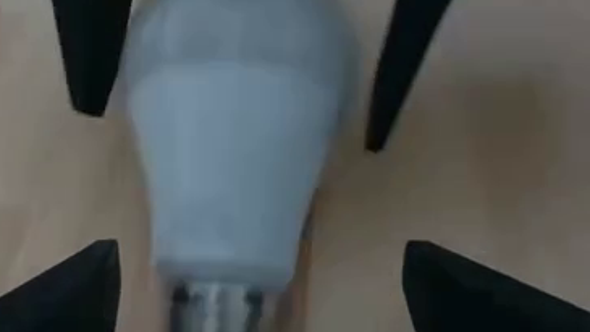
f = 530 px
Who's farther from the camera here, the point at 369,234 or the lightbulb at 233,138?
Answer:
the point at 369,234
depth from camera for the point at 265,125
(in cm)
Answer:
11.2 centimeters
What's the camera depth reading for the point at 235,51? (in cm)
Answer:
11.5 centimeters
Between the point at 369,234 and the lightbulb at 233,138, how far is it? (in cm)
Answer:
4.8 centimeters
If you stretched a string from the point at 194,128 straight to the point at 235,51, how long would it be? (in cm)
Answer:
2.0 centimeters
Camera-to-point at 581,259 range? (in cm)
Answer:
12.9 centimeters
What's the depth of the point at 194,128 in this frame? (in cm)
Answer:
11.1 centimeters
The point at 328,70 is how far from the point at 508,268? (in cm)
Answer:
6.2 centimeters
